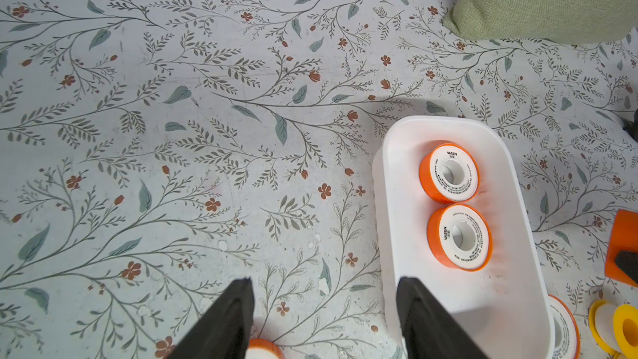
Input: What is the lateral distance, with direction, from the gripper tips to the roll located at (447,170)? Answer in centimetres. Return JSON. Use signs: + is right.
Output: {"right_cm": 14.6}
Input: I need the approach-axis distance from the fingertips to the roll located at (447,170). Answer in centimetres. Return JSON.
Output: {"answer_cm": 21.4}
